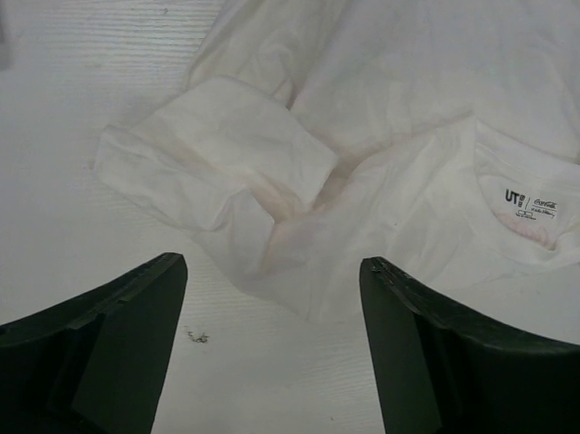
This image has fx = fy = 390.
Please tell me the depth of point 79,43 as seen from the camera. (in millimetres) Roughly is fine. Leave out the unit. 265
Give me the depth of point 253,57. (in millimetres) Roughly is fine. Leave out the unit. 278
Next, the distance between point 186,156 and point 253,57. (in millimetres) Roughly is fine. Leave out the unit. 86
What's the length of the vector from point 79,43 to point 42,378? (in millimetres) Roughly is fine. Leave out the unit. 271
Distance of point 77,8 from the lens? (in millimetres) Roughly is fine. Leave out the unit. 260
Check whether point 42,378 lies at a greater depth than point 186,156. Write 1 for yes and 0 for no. 0
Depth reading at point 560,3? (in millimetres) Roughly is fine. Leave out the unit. 273
